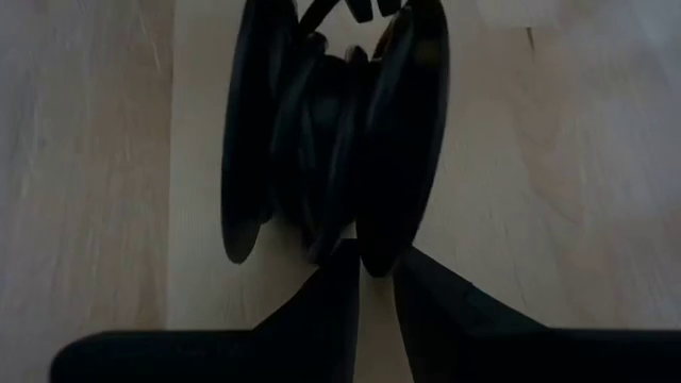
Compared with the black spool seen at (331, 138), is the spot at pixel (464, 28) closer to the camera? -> no
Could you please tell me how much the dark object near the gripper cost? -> Sorry, the photo can't show its price.
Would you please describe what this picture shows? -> A dimly lit view shows a black object with rounded, disc-like parts just beyond two dark gripper fingers, over a pale wood-grain surface.
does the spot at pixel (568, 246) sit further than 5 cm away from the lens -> yes
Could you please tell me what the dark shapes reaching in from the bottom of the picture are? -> They appear to be the fingers of the gripper.
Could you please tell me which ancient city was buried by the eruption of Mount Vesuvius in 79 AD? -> Pompeii was buried by that eruption, along with nearby Herculaneum.
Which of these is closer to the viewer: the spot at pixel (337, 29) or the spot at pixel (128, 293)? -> spot at pixel (128, 293)
